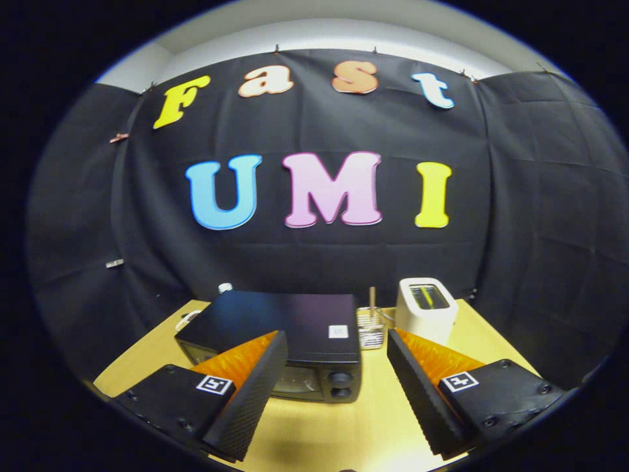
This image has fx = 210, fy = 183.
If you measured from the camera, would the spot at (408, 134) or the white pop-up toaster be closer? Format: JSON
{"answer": "white pop-up toaster"}
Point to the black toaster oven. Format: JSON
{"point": [281, 324]}
